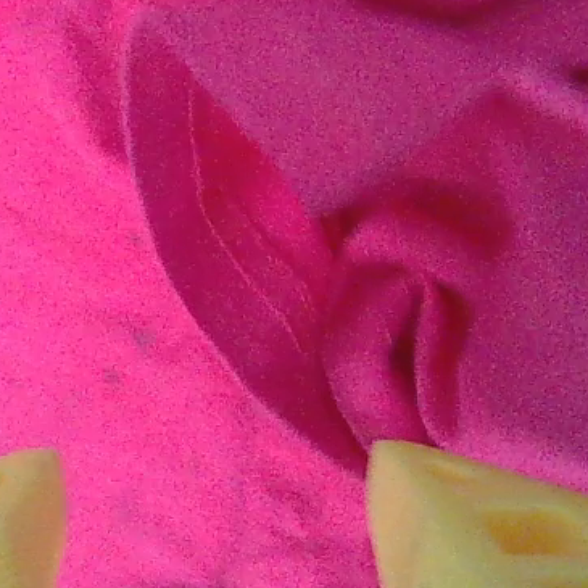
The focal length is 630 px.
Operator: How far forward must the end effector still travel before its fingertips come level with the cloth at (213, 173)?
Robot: 62 millimetres
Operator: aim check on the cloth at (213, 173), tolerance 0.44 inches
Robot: no
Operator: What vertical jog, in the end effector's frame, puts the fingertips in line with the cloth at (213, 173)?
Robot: up: 26 millimetres
